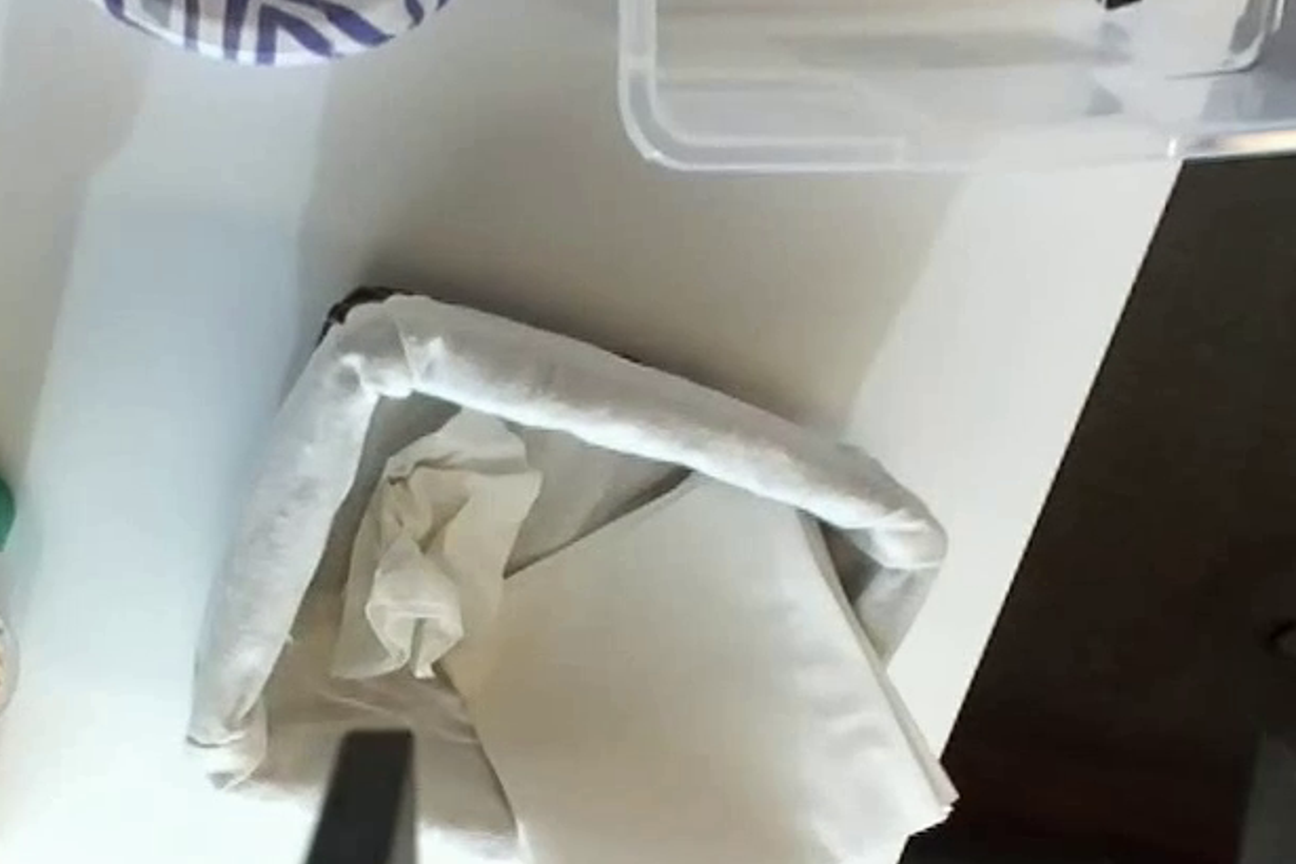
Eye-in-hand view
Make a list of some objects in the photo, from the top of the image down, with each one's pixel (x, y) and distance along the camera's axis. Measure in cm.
- white napkin: [443, 519], 46.9 cm
- white fabric basket: [268, 713], 45.1 cm

